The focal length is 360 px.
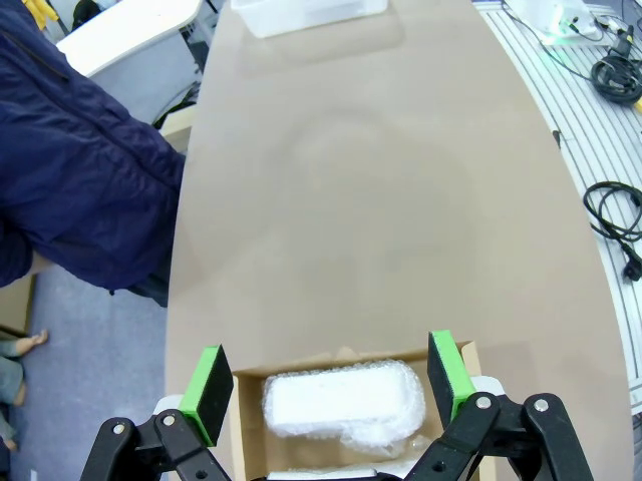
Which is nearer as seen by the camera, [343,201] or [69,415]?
[343,201]

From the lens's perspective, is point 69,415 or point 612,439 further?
point 69,415

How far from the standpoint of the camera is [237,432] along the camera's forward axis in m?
0.314

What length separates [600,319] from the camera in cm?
35.2

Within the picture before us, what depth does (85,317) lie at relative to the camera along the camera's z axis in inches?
67.64

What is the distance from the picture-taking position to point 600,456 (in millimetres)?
287

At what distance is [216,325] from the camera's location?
1.517 feet

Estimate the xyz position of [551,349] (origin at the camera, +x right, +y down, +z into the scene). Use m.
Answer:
(0.264, 0.120, 0.357)

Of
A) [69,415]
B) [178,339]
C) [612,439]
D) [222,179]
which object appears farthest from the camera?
[69,415]

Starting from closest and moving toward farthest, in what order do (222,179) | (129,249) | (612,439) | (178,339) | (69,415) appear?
(612,439) < (178,339) < (222,179) < (129,249) < (69,415)

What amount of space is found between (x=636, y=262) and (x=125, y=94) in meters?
3.005

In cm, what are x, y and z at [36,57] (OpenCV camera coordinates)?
(-46.4, -30.4, 39.4)

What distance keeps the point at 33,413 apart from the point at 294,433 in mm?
2364

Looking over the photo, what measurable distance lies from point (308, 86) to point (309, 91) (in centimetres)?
1.3

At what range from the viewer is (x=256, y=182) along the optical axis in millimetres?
537

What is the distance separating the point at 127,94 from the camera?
2.315 metres

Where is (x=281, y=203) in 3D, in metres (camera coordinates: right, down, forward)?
(-0.061, -0.060, 0.513)

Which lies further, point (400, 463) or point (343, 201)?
point (343, 201)

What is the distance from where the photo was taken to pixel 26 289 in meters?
1.909

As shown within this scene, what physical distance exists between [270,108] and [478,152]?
13.82 inches

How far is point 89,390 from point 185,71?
6.954 feet

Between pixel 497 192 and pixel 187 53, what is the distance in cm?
263.6

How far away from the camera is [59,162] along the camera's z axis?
460 mm
